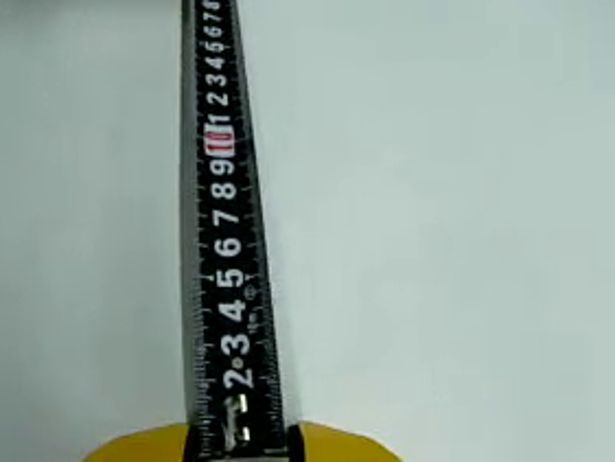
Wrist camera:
### how far away is the blade at <222, 198> from the camera in this shot
Give it in centimetres. Write numbers in words.
fifteen centimetres

### If you stretched a string from the blade at <222, 198> straight to the spot at <123, 458>, how long would it be (centimetres)? Write numbers in words.
nine centimetres

### Work out how far the spot at <14, 349> is from the spot at <410, 128>. Give it in centimetres. Write numbers in words.
seventeen centimetres

### Find the depth of the spot at <416, 329>. Give it in centimetres. Write numbers in words.
fifteen centimetres

